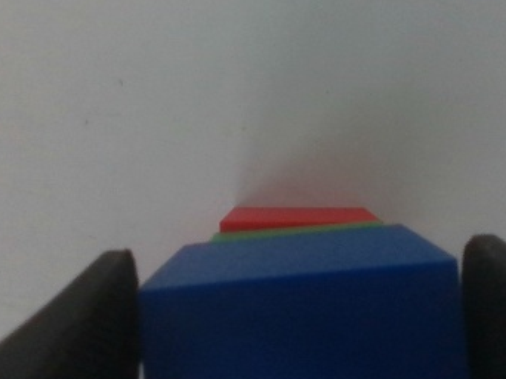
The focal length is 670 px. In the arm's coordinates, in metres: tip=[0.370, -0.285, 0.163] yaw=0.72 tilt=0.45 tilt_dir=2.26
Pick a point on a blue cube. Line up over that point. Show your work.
Blue cube: pixel (302, 323)
Going straight down, the gripper lands at: (315, 287)
Offset right in the picture: about -0.003 m
Offset up in the picture: about -0.004 m
Picture right, in the arm's axes = (cos(yaw), sin(yaw)) = (cos(0.72), sin(0.72)) = (0.752, 0.659)
Picture up, in the arm's axes = (-sin(yaw), cos(yaw)) = (-0.659, 0.752)
Move = offset right * picture right + offset up * picture up = -0.003 * (0.752, 0.659) + (-0.004) * (-0.659, 0.752) = (0.000, -0.005) m
Goal = tip + move = (0.370, -0.285) + (0.000, -0.005) = (0.370, -0.290) m
Length of the move = sqrt(0.000^2 + (-0.005)^2) = 0.005 m
Already lined up (within 0.02 m)? 0.005 < 0.02, so yes
